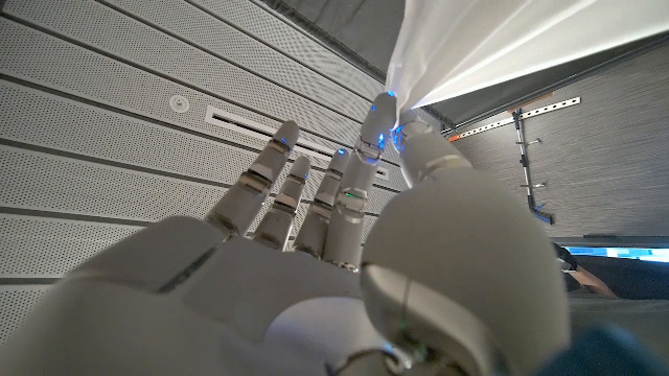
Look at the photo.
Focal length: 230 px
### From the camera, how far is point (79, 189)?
Looks like 84.4 cm.

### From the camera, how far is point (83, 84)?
Looks like 88.7 cm.

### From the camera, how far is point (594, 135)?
Looks like 151.6 cm.

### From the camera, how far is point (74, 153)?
Looks like 84.8 cm.

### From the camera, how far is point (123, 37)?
Looks like 97.1 cm.

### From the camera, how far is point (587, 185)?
Looks like 150.2 cm.

